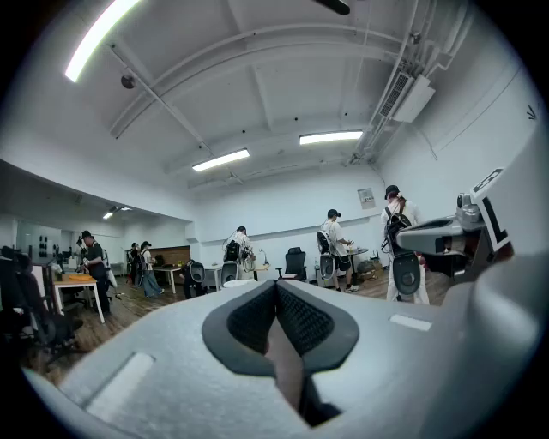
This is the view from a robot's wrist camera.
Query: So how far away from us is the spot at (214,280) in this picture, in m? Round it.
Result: 3.5 m
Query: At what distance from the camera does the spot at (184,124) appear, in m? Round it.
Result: 1.5 m
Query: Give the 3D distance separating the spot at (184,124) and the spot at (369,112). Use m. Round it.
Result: 3.4 m
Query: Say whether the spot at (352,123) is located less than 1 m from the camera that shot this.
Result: No
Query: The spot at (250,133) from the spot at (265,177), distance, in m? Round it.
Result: 1.4 m
